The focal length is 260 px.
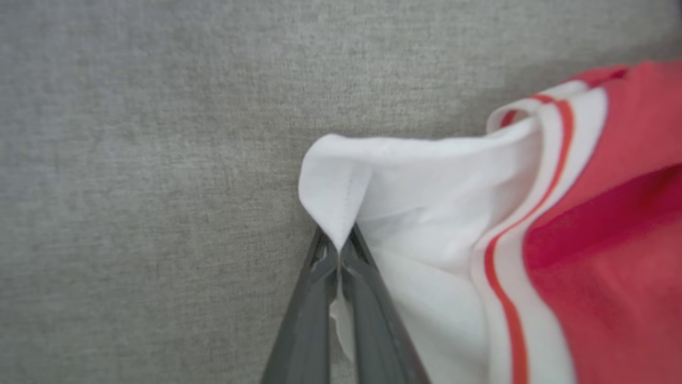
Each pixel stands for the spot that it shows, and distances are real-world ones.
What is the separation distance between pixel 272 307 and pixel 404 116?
3.04 inches

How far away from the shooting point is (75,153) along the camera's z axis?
79 mm

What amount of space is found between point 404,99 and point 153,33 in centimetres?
8.4

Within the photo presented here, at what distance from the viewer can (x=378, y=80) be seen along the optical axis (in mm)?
87

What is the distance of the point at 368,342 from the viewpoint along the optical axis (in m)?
0.058

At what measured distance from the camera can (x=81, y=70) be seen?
0.260ft

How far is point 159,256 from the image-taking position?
0.082m

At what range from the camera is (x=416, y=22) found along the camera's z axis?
0.088 m

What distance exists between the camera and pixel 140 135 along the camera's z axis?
0.081 m

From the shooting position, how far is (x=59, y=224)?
0.079 m

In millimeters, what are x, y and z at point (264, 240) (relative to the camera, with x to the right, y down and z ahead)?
(-24, 18, 85)

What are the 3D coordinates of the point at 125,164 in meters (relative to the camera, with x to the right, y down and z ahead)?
(-0.067, -0.006, 0.080)

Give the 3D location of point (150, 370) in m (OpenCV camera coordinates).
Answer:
(-0.063, 0.062, 0.084)

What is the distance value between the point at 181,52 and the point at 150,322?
0.088 metres

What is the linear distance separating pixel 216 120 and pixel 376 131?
0.051 meters

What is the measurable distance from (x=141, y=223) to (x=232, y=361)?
0.054 m

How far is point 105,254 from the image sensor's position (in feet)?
0.264
